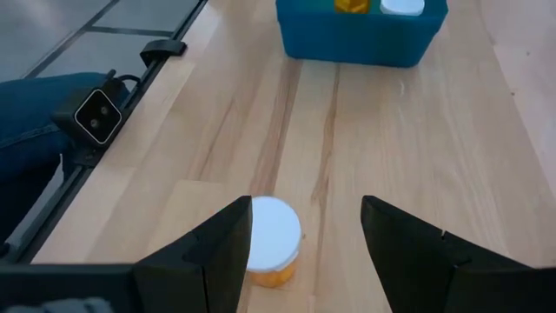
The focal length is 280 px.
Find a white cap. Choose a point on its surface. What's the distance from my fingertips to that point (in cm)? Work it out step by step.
Where the fingertips would meet: at (306, 206), depth ≈ 10.9 cm
White cap: at (276, 226), depth ≈ 16.5 cm
Forward = object depth − fingertip depth = 16.5 − 10.9 = 5.6 cm
Right of the fingertips ≈ -1.2 cm
Down from the fingertips ≈ 2.1 cm
Total distance = √(forward² + right² + down²) = √(5.6² + (-1.2)² + 2.1²) = 6.1 cm
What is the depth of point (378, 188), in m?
0.249
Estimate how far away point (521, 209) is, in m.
0.229
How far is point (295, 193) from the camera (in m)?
0.251
